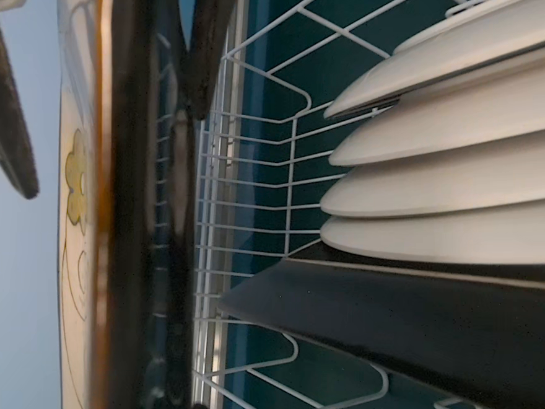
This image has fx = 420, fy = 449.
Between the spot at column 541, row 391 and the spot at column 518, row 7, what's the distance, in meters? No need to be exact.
My estimate is 0.13 meters.

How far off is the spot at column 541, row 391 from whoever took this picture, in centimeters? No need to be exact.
Looks like 13 centimeters.

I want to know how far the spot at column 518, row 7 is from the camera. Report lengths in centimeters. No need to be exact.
Looks like 19 centimeters.

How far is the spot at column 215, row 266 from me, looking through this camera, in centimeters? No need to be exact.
It's 48 centimeters away.

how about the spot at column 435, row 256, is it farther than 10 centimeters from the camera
yes

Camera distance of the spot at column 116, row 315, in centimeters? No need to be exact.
The camera is 6 centimeters from the spot at column 116, row 315.

